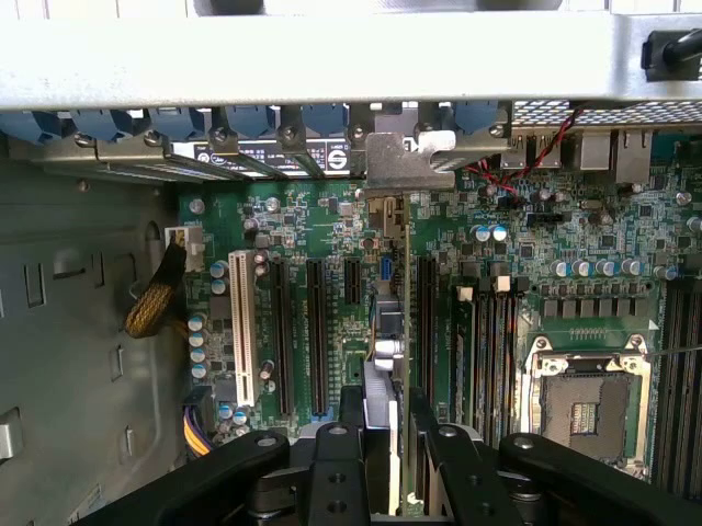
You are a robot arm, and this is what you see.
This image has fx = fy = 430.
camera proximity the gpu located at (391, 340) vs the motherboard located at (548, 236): gpu
